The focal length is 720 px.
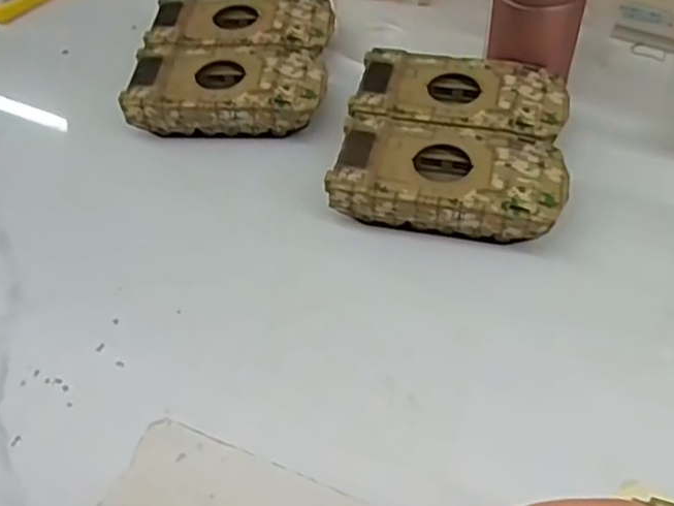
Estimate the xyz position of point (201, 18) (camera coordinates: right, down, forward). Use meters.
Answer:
(-0.073, -0.127, 0.390)

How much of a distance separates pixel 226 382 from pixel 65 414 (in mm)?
60

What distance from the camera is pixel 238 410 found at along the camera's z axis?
10.57 inches

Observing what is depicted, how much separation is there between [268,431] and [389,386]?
0.156 ft

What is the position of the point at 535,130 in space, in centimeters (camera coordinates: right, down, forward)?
(8.8, -5.4, 32.4)

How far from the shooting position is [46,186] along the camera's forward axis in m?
0.352

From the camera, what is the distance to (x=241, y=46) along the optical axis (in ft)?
1.222

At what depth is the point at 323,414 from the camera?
0.266 m

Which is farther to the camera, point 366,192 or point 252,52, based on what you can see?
point 252,52

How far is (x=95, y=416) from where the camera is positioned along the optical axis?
267 mm

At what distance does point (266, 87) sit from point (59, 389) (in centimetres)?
16.8

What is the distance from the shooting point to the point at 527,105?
333mm

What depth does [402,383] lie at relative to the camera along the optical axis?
272 mm

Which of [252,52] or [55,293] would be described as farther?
[252,52]

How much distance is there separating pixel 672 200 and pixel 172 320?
0.734 ft

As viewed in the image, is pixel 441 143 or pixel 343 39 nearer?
pixel 441 143

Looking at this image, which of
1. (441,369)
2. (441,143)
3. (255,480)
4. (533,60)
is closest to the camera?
(255,480)

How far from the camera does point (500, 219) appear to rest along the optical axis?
29.4cm

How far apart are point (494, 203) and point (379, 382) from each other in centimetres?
8.6

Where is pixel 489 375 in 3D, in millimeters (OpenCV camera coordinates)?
(58, 46, 275)

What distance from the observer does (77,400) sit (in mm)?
273

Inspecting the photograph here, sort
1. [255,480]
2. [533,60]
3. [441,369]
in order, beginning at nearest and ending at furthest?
[255,480] < [441,369] < [533,60]

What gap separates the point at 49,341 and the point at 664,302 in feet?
0.811
